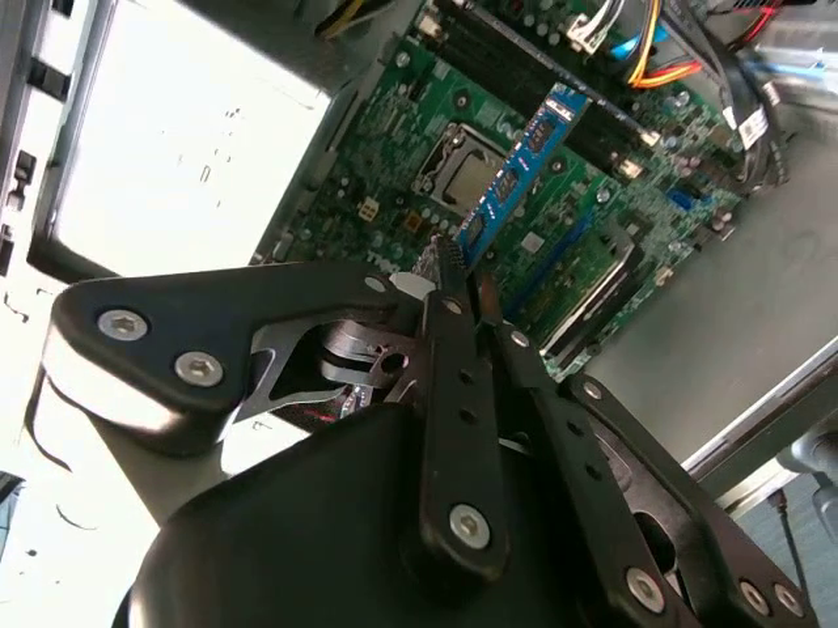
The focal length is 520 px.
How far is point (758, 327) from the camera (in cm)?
29.3
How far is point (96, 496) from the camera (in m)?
0.07
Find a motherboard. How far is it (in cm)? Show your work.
Location: (623, 202)
Edges: (366, 98), (670, 278)
Size in the image = √((670 − 366)² + (278 − 98)²) = 353 px
Actual size ≈ 24.4 cm
Depth = focal length × actual size / size in the image = 520 × 24.4 / 353 = 35.9 cm
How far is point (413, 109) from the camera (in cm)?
32.3
